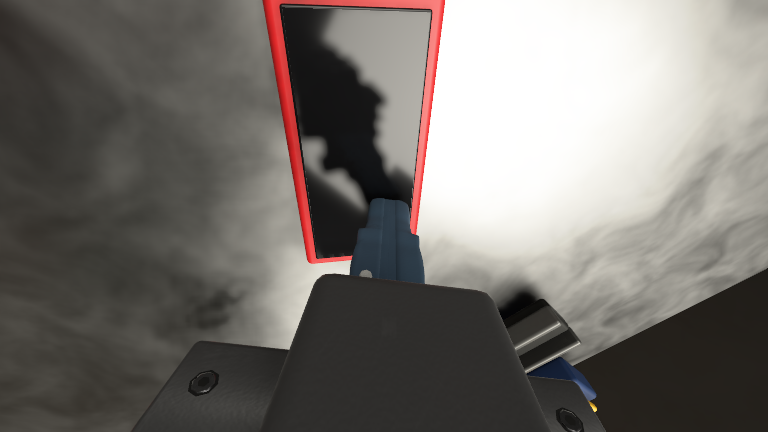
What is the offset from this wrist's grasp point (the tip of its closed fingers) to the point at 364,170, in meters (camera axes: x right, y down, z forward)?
(-0.013, -0.022, -0.015)

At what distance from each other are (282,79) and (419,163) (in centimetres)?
7.8

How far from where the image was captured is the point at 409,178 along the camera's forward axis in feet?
0.530

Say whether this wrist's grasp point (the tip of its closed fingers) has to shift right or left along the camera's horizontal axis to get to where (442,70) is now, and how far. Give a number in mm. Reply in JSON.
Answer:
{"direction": "right", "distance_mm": 26}

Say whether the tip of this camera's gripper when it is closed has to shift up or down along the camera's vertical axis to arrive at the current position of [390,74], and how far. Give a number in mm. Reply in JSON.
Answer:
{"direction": "up", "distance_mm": 60}

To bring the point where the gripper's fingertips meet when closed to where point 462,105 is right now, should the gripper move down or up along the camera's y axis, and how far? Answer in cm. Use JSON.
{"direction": "up", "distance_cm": 5.6}

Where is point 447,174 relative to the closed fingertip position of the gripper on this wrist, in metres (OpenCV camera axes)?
(0.036, -0.023, 0.008)

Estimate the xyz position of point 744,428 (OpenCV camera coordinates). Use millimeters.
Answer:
(1510, 890, 1219)

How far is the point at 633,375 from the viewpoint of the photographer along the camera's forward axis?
1526mm

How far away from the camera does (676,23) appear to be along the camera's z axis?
0.481 feet

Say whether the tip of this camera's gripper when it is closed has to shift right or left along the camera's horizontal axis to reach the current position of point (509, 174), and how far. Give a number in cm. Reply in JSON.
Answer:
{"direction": "right", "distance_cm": 7.7}

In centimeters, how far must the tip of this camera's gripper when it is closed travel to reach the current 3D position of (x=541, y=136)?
10.1

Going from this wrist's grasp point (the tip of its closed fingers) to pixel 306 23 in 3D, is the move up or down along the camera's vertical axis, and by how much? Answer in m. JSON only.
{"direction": "up", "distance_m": 0.072}

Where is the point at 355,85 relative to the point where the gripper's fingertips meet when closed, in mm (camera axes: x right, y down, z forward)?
(-15, -56, -40)

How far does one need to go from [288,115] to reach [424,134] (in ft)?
0.220

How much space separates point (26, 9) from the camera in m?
0.105

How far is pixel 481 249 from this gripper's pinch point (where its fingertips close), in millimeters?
93

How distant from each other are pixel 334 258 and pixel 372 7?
136 millimetres

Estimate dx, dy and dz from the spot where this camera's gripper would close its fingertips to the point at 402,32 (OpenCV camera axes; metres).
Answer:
(0.005, -0.073, -0.049)

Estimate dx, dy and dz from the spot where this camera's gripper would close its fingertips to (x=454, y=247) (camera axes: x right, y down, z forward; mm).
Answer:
(50, 25, 46)
